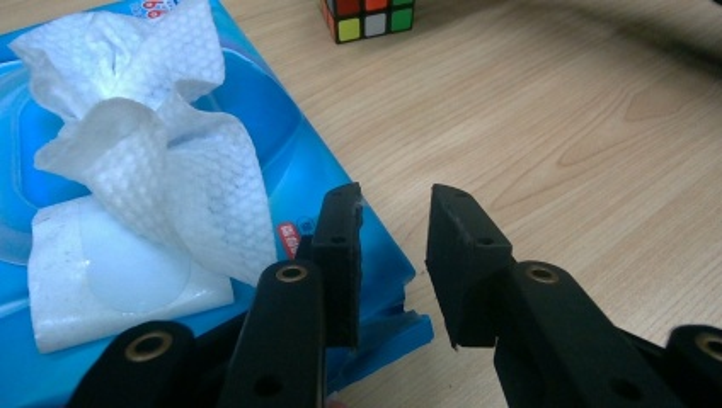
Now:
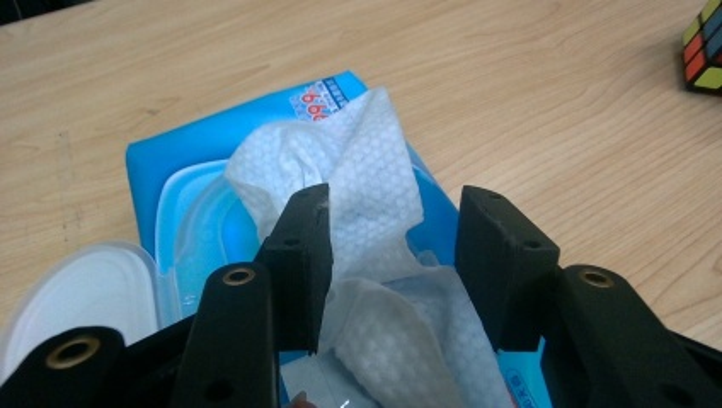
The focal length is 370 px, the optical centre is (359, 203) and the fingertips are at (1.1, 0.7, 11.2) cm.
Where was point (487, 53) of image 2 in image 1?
out of view
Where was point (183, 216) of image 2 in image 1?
out of view
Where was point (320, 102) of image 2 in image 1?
[162, 8]
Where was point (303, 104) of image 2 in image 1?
[144, 9]
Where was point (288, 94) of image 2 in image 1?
[130, 1]
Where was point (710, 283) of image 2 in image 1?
[553, 174]
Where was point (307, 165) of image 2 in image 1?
[118, 47]
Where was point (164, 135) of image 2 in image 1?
out of view
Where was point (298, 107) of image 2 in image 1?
[138, 12]
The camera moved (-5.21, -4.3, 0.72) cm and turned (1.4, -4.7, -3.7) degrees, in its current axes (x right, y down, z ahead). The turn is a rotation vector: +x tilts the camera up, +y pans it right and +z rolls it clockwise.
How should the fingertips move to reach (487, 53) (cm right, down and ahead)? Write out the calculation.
In image 1: out of view, so can't triangulate
Depth: about 28.5 cm
Right of the camera: about 10.0 cm
Down from the camera: about -11.7 cm
Offset = (right, down, depth) - fingertips = (10.0, -11.7, 28.5) - (1.1, 0.7, 11.2) = (8.9, -12.4, 17.3) cm
If I closed now, would that point be between the fingertips? no
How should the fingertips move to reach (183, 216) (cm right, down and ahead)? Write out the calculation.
In image 1: out of view, so can't triangulate
Depth: about 13.3 cm
Right of the camera = (x - centre x) * depth / focal length = (183 - 359) * 13.3 / 370 = -6.3 cm
Down from the camera = (y - centre y) * depth / focal length = (216 - 203) * 13.3 / 370 = 0.5 cm
Offset = (right, down, depth) - fingertips = (-6.3, 0.5, 13.3) - (1.1, 0.7, 11.2) = (-7.4, -0.2, 2.1) cm
If I closed now, would that point be between the fingertips? no
